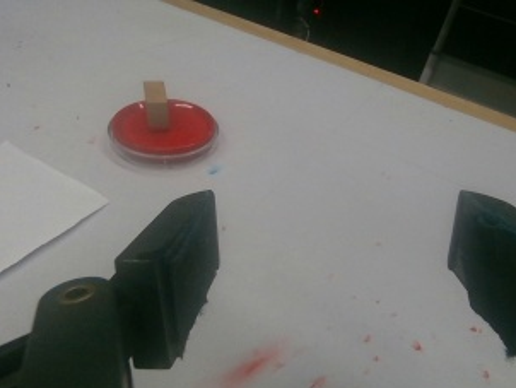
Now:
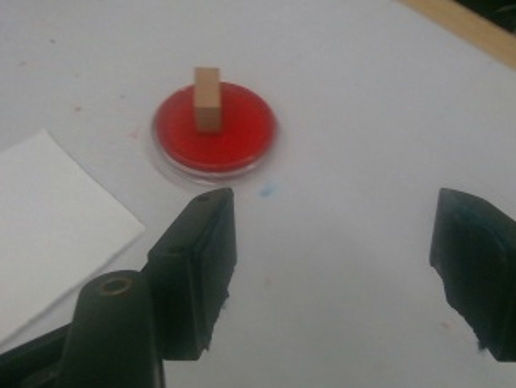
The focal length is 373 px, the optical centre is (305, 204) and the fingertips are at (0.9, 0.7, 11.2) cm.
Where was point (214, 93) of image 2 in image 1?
[162, 98]
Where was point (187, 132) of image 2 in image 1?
[140, 129]
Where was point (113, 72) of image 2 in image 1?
[67, 102]
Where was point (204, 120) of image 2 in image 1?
[155, 116]
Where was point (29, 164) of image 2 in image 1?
out of view
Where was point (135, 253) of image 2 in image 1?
[102, 219]
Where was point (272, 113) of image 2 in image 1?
[211, 117]
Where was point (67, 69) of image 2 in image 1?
[24, 102]
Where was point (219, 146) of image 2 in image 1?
[169, 138]
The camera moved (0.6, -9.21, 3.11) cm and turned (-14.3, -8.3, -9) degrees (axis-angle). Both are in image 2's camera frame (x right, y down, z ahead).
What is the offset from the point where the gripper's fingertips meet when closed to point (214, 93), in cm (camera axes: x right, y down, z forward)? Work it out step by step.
In image 1: (162, 98)
Lens distortion: small
Without the rotation = (162, 98) rotated by (14.3, 8.3, 9) degrees = (235, -25)
Shift in y = -25 - 93 = -118 px
Pixels from centre = -25 - 204 = -229 px
Depth = (focal length × move down - pixels from centre × move ahead) / shift = (373 × (-9.21) - (-229) × 3.11) / (-118) = (-3435.33 - (-712.19)) / (-118) = -2723.14 / (-118) = 23.1 cm
Right of the camera = (x - centre x) × depth / focal length = (214 - 305) × 23.1 / 373 = -5.6 cm
Down from the camera = (y - centre y) × depth / focal length = (93 - 204) × 23.1 / 373 = -6.9 cm
From the fingertips = (right, down, depth) - fingertips = (-5.6, -6.9, 23.1) - (0.9, 0.7, 11.2) = (-6.5, -7.6, 11.9) cm
If I closed now, would that point be between the fingertips? no
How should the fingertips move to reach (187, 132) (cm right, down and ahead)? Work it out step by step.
In image 1: (140, 129)
Lens distortion: small
Without the rotation = (140, 129) rotated by (14.3, 8.3, 9) degrees = (211, 9)
Shift in y = 9 - 132 = -123 px
Pixels from centre = 9 - 204 = -195 px
Depth = (focal length × move down - pixels from centre × move ahead) / shift = (373 × (-9.21) - (-195) × 3.11) / (-123) = (-3435.33 - (-606.45)) / (-123) = -2828.88 / (-123) = 23.0 cm
Right of the camera = (x - centre x) × depth / focal length = (187 - 305) × 23.0 / 373 = -7.3 cm
Down from the camera = (y - centre y) × depth / focal length = (132 - 204) × 23.0 / 373 = -4.4 cm
From the fingertips = (right, down, depth) - fingertips = (-7.3, -4.4, 23.0) - (0.9, 0.7, 11.2) = (-8.2, -5.1, 11.8) cm
If I closed now, would that point be between the fingertips? no
